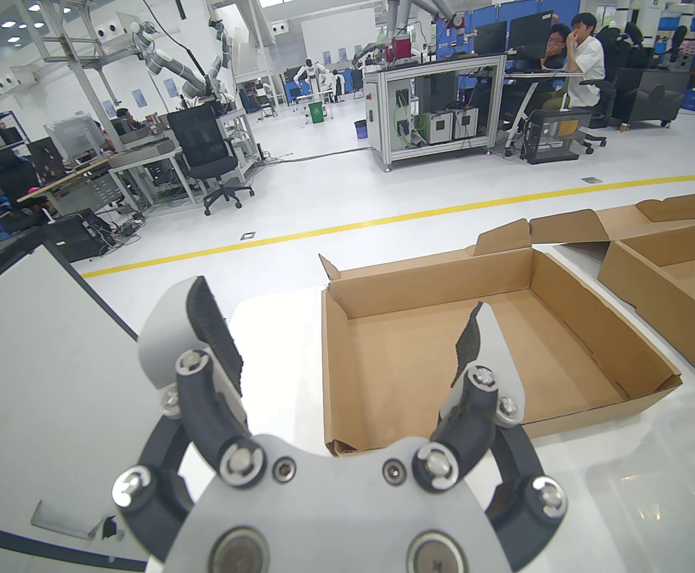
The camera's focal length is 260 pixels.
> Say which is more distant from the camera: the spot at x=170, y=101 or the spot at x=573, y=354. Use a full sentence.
Between the spot at x=170, y=101 and the spot at x=573, y=354, the more distant from the lens is the spot at x=170, y=101.
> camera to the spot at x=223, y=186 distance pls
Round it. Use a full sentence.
The camera sees the spot at x=223, y=186 at a depth of 10 feet.
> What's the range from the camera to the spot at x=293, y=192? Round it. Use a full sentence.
The spot at x=293, y=192 lies at roughly 10 feet from the camera.
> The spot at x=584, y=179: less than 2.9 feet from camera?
No.
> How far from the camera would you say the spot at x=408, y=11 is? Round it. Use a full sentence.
From where the picture was taken, the spot at x=408, y=11 is about 8 feet away.
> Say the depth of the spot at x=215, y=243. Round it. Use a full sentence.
Measured from the camera, the spot at x=215, y=243 is 8 feet away.
